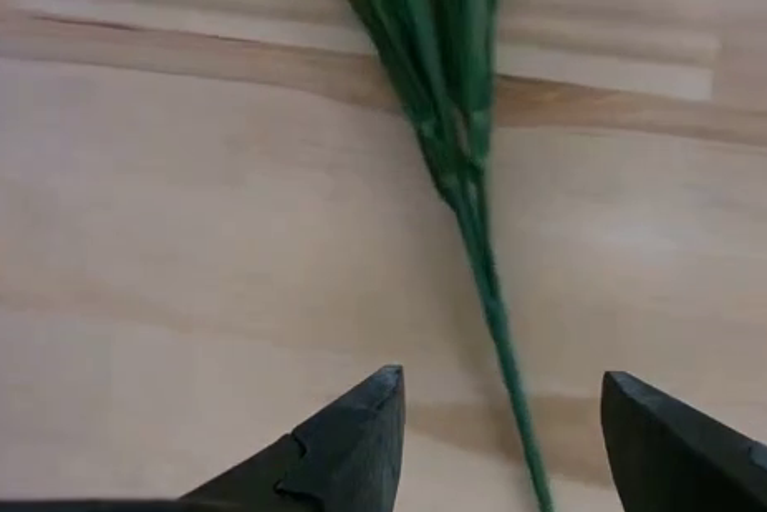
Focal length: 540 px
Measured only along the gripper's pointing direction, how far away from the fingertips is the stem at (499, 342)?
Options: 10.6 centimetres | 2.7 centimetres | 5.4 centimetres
5.4 centimetres
